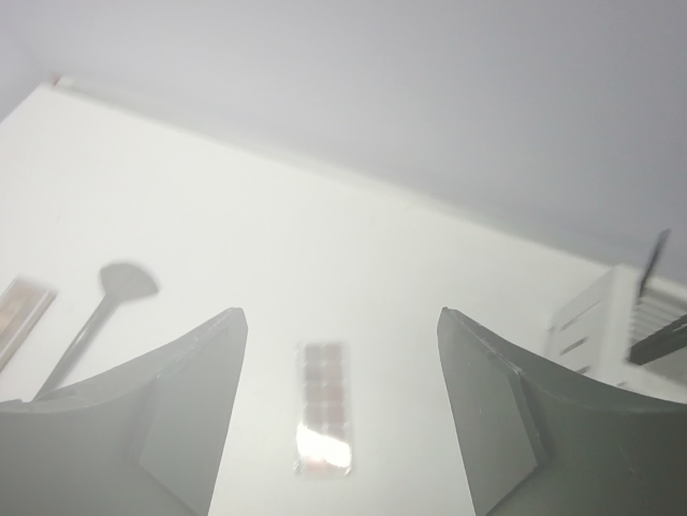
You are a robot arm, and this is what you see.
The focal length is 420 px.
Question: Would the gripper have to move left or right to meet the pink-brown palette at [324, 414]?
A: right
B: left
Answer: B

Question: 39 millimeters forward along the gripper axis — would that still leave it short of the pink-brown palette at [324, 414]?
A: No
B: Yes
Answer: B

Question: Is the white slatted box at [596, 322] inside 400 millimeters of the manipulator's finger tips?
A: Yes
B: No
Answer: A

